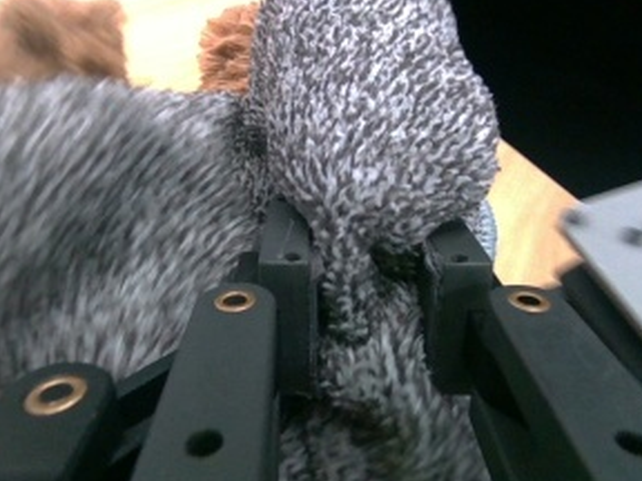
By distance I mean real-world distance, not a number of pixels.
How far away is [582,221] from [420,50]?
0.230ft

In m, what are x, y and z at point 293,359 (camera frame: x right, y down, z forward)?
(-0.005, 0.021, 0.086)

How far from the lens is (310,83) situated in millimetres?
94

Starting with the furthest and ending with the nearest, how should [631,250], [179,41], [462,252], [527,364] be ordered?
[179,41], [631,250], [462,252], [527,364]

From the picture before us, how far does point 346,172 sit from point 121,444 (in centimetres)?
5.6

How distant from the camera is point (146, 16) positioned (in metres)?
0.333

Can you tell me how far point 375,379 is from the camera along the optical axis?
0.091m

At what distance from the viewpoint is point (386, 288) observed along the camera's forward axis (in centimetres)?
9.6

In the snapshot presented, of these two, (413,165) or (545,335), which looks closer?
(545,335)

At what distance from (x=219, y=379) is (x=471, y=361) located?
0.149 ft

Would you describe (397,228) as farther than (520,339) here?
Yes

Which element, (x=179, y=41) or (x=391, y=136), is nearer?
(x=391, y=136)

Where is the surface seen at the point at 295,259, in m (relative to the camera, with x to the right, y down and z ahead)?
(-0.005, 0.003, 0.086)

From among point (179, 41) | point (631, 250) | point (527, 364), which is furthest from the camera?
point (179, 41)

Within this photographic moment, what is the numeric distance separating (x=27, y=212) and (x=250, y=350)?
0.198 ft

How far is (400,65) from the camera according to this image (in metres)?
0.093

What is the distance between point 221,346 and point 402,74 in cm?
6.1

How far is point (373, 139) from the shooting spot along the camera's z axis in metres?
0.090

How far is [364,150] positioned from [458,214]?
2.3 centimetres

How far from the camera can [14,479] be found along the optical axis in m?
0.048

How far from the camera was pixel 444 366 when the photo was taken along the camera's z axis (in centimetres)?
8.7

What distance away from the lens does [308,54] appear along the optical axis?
9.5 cm

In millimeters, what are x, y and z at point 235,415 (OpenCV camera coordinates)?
(-10, 20, 55)
